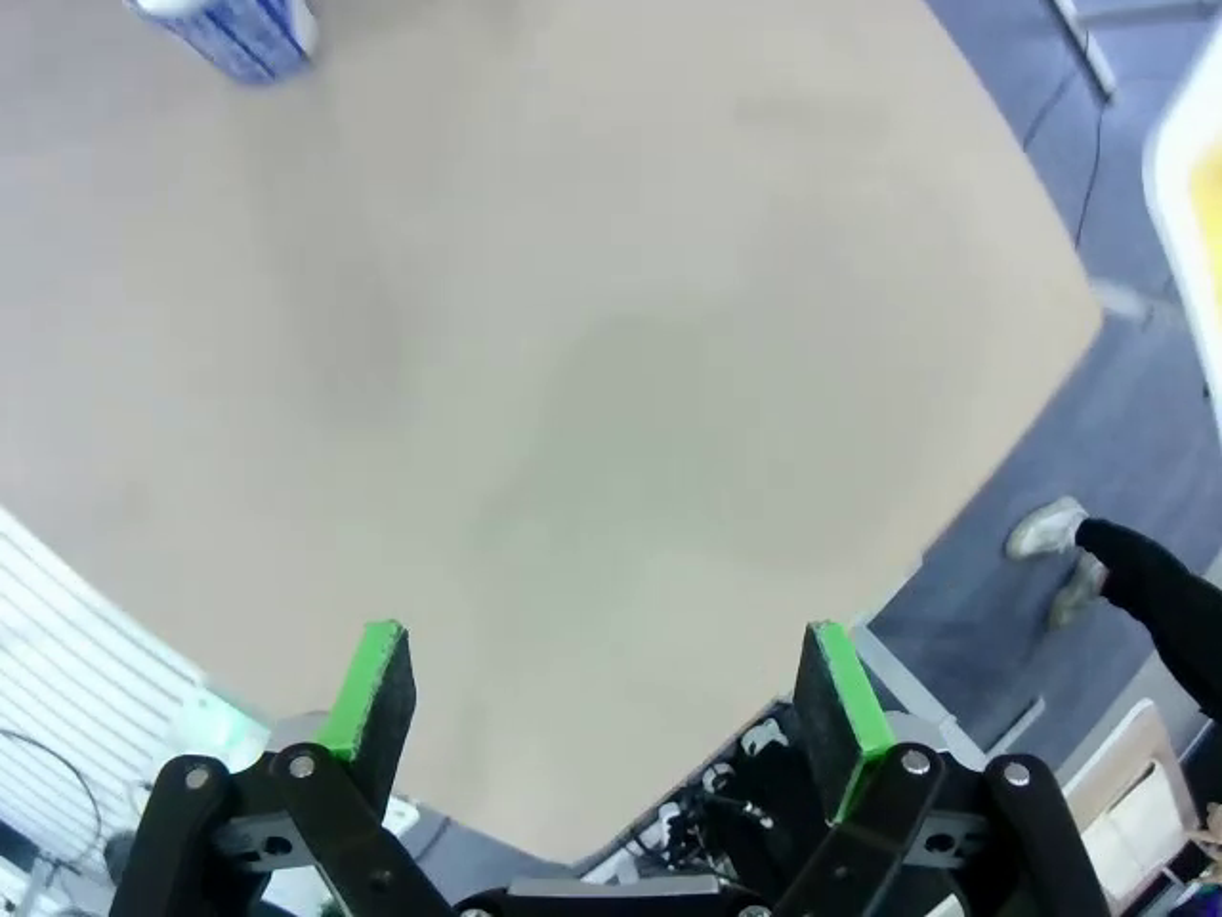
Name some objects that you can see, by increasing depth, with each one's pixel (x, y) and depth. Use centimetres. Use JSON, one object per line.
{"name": "white table with yellow top", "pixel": [604, 354], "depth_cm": 35.4}
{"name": "white slatted panel", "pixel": [79, 677], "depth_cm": 46.3}
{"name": "white shoe", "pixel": [1053, 528], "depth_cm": 165.4}
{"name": "white shoe", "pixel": [1085, 585], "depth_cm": 177.2}

